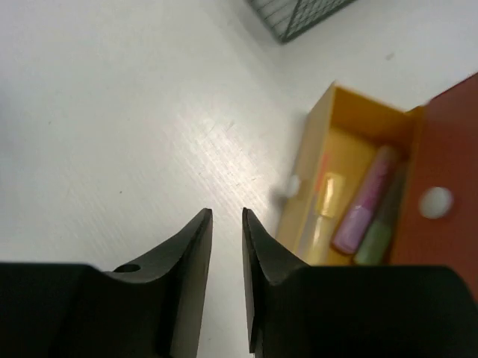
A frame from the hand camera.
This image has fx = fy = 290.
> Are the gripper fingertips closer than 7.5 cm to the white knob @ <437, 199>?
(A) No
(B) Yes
A
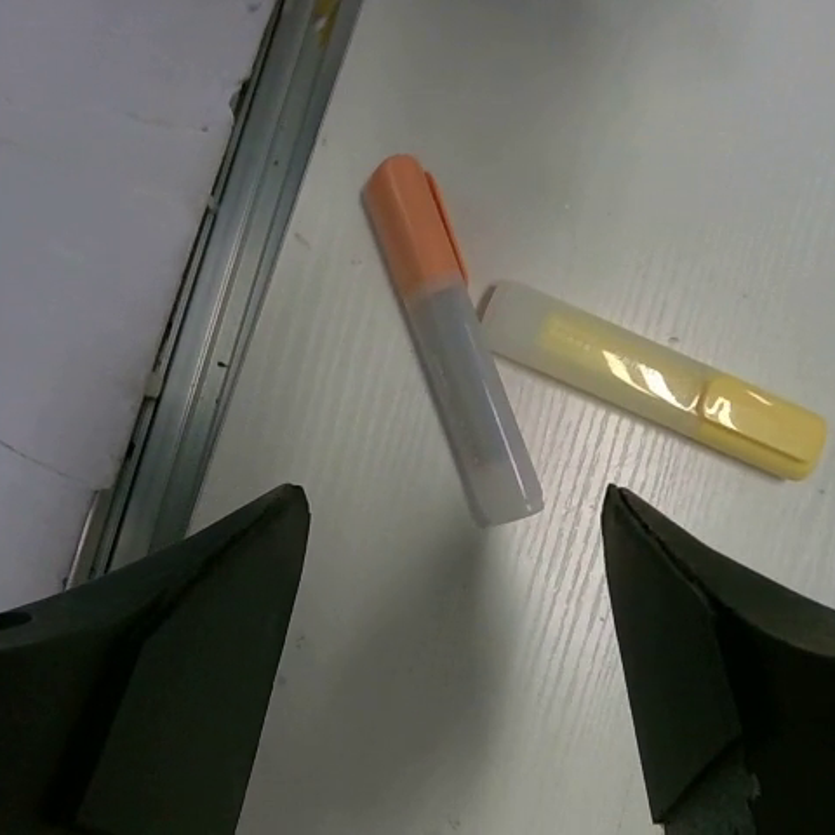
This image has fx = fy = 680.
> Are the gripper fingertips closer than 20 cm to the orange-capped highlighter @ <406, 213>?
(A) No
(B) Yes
B
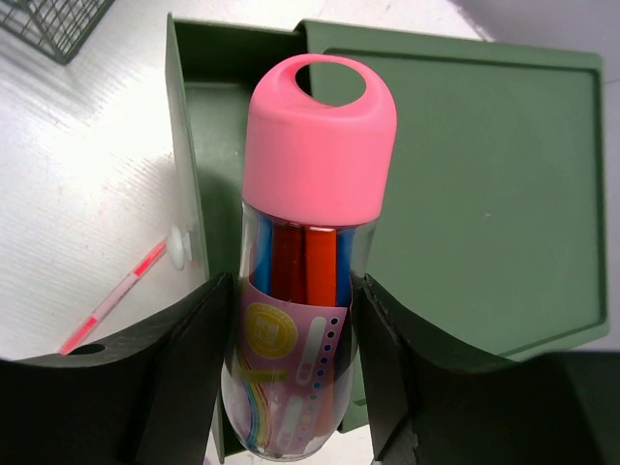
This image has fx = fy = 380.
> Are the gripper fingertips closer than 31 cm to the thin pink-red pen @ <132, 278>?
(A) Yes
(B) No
A
